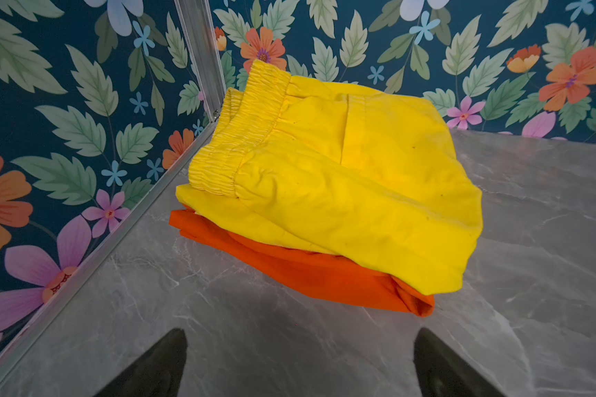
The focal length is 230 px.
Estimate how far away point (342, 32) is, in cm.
37.7
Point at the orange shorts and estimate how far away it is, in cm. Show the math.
Pixel: (306, 273)
Endpoints: (177, 228), (432, 311)
Size in pixels = sqrt((432 - 177)**2 + (311 - 228)**2) = 268 px
Real size ~ 25.7 cm
Distance from the camera = focal length * real size / size in pixels = 230 * 25.7 / 268 = 22.1 cm
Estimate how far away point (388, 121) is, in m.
0.27
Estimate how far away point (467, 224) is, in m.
0.19
